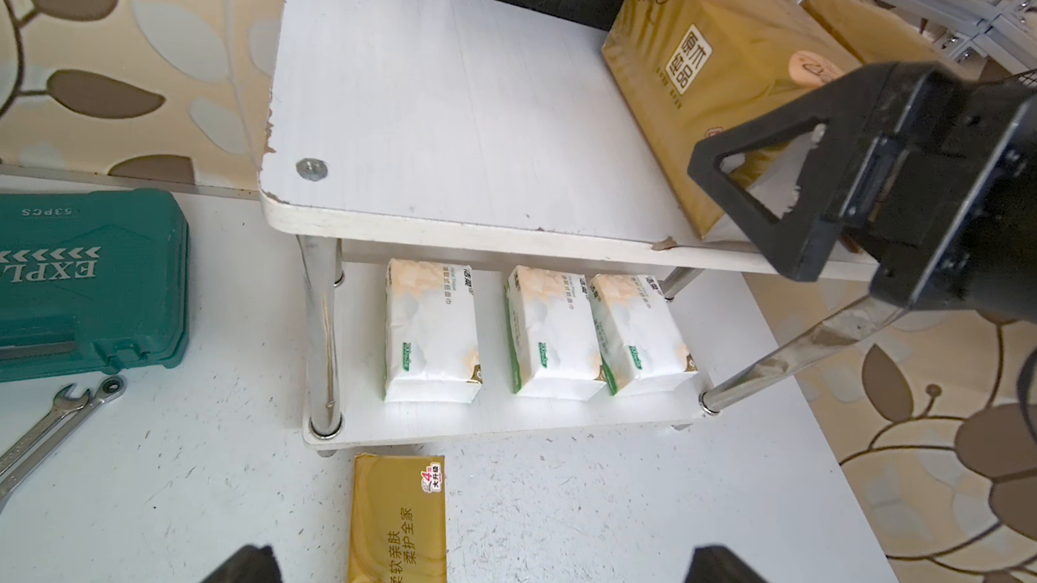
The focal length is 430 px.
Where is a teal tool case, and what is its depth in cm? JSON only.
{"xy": [20, 285], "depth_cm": 39.4}
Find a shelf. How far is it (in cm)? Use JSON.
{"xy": [437, 103], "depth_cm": 22.2}
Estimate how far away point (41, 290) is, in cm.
39.6
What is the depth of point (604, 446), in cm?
55.2
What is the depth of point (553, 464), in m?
0.52
